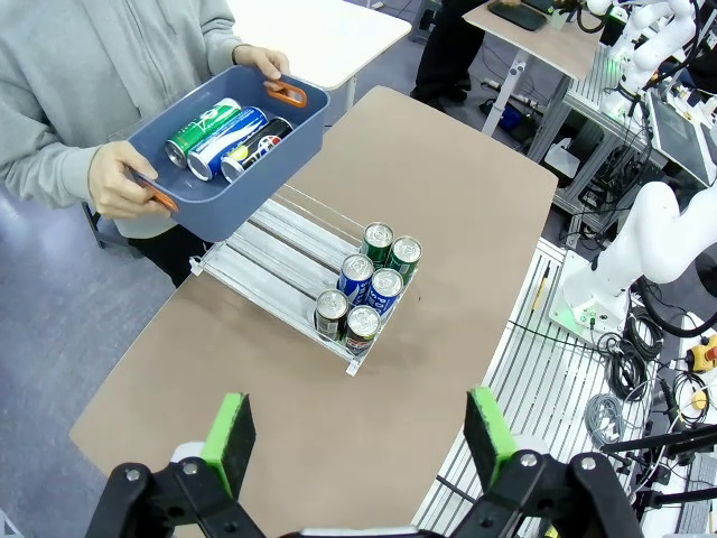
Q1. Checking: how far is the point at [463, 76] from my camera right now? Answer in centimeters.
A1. 258.4cm.

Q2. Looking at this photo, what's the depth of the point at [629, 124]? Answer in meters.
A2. 1.518m.

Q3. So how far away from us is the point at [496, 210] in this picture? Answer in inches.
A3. 36.9in.

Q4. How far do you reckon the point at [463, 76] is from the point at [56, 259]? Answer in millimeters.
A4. 2797mm.

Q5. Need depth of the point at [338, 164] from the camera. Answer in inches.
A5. 36.9in.

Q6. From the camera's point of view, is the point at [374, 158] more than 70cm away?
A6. Yep.

